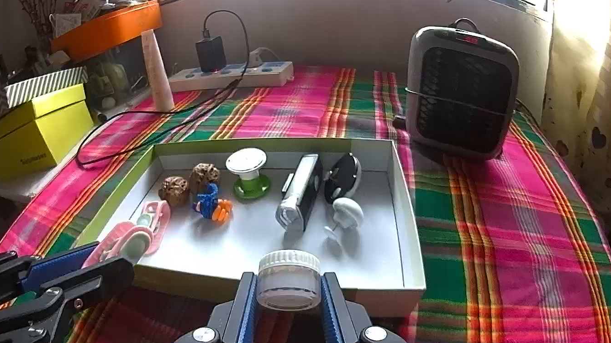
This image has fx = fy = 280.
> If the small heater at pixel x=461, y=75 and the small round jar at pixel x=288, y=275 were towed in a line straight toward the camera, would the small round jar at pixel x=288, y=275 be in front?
yes
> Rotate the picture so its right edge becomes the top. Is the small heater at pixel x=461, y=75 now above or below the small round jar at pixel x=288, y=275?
above
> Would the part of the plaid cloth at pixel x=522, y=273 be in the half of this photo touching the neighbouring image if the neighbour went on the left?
no
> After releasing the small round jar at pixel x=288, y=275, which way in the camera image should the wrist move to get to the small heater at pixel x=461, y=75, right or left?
right
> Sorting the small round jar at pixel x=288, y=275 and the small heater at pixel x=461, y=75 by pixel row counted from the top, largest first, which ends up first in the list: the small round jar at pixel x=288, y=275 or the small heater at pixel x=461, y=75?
the small round jar
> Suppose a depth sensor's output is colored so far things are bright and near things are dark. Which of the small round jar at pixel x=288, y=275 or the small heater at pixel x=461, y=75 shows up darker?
the small round jar
